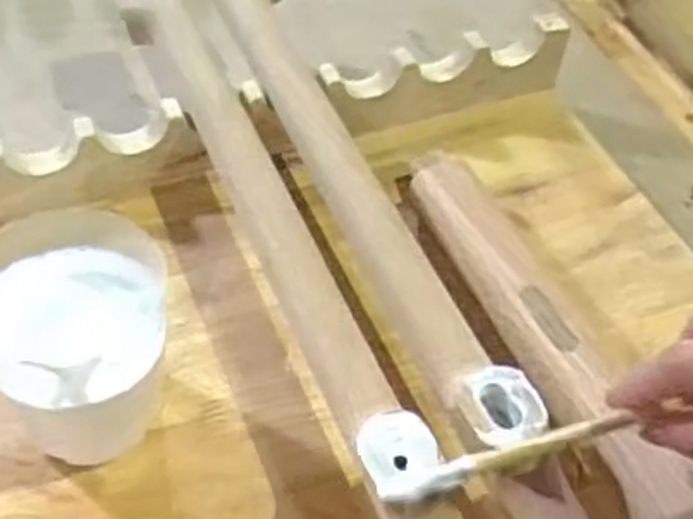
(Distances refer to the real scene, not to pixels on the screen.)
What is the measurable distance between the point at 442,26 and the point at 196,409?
1.251 feet

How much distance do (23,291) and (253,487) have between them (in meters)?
0.14

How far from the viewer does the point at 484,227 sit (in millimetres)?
530

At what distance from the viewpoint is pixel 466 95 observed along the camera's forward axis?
632 mm

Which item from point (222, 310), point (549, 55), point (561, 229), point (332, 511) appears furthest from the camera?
point (549, 55)

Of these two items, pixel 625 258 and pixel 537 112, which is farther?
pixel 537 112

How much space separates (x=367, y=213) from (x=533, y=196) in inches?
5.74

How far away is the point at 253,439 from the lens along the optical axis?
484 mm

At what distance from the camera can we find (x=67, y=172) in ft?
1.80

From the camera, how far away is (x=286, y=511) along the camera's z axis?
459mm

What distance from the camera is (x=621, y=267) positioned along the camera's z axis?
0.57 m

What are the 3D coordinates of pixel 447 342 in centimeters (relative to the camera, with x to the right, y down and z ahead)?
(4.7, 3.9, 45.8)

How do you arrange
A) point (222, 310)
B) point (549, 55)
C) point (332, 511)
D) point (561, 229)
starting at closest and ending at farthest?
point (332, 511) < point (222, 310) < point (561, 229) < point (549, 55)

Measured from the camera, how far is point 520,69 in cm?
63.9

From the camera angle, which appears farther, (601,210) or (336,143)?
(601,210)

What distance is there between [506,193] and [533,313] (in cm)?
14.6

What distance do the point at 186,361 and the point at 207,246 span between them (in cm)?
7.8

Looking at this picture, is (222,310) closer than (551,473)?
No

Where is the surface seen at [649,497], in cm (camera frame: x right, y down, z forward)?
(12.4, 9.8, 40.7)

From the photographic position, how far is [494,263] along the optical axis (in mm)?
511

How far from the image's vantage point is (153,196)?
563mm

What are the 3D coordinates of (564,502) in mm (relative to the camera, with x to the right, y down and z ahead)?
(90, 100, 406)

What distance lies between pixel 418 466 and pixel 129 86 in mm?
390
